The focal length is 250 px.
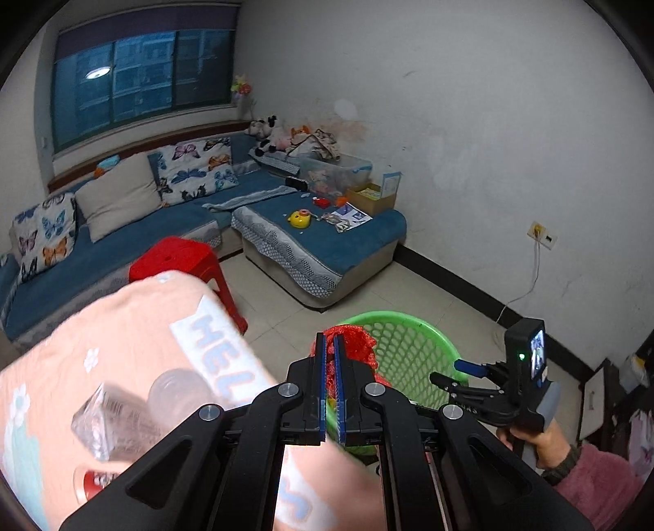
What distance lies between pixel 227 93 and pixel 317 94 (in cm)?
135.6

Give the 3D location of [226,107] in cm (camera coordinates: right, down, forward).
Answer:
(-106.3, -182.0, 208.7)

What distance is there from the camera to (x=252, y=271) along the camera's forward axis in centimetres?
149.4

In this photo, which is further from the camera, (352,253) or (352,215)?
(352,215)

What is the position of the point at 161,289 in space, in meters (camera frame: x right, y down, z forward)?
(-0.312, 0.024, 0.406)

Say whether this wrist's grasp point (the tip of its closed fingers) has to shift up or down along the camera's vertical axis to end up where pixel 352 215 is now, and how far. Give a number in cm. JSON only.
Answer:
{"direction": "up", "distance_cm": 37.7}

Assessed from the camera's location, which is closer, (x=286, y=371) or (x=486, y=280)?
(x=286, y=371)

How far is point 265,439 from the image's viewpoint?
0.056 m

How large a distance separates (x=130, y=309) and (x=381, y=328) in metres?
0.489

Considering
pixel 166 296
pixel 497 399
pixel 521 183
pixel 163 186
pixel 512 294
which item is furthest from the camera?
pixel 163 186

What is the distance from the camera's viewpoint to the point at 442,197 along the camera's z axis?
128.1 centimetres

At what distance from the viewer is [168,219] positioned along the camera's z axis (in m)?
1.291

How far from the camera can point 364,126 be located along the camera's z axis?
1.408m

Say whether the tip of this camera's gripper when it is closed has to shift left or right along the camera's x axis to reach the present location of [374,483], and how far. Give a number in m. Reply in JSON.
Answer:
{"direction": "right", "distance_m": 0.057}

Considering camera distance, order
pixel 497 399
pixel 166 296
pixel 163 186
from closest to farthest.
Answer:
pixel 497 399 < pixel 166 296 < pixel 163 186

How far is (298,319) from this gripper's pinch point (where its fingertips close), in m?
1.140

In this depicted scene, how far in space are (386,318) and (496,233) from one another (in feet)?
3.622

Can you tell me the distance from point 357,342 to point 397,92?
5.114 ft

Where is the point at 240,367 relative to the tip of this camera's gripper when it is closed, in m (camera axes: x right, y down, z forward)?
(-0.119, 0.092, 0.195)

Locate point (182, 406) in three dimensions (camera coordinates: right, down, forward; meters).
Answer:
(-0.134, 0.121, 0.186)

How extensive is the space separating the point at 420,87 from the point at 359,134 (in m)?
0.534

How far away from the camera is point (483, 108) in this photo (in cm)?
87.6

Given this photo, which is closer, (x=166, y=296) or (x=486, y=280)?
(x=166, y=296)

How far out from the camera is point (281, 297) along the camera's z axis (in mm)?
1350

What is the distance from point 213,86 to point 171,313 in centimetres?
275.4

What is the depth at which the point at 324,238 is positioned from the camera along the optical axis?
119.6 centimetres

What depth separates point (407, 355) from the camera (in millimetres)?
499
